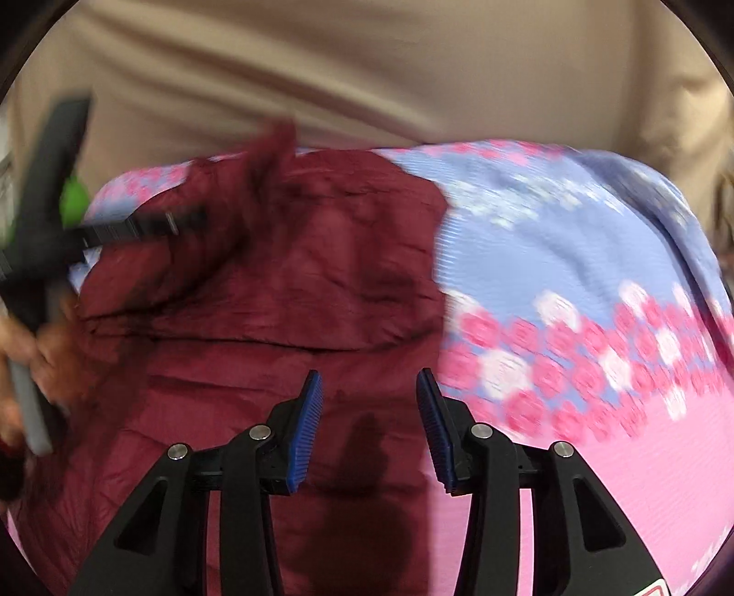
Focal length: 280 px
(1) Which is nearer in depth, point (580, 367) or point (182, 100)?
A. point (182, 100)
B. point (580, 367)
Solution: B
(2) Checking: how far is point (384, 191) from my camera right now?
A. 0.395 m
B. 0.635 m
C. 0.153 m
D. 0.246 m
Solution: D
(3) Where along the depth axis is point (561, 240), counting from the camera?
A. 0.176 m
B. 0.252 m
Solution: B
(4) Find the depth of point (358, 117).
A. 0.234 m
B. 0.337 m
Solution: B
